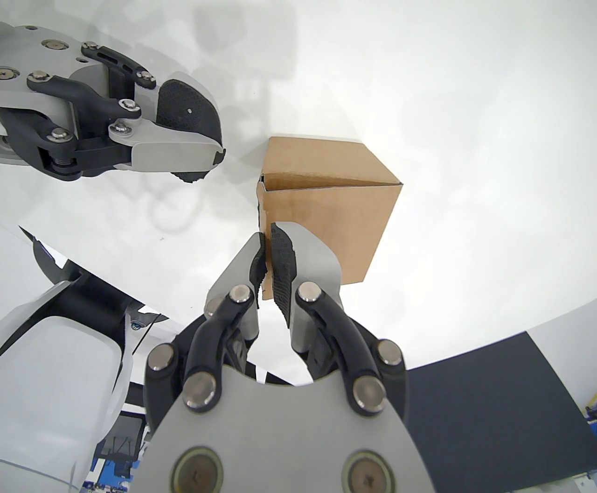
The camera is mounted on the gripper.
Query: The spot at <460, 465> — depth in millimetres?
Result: Roughly 381 mm.
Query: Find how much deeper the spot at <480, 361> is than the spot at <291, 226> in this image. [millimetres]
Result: Roughly 316 mm farther from the camera.
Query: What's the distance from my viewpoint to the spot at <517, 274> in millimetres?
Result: Roughly 272 mm.
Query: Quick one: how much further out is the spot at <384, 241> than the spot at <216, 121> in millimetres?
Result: Just about 126 mm.
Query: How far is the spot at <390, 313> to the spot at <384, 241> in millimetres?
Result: ~144 mm
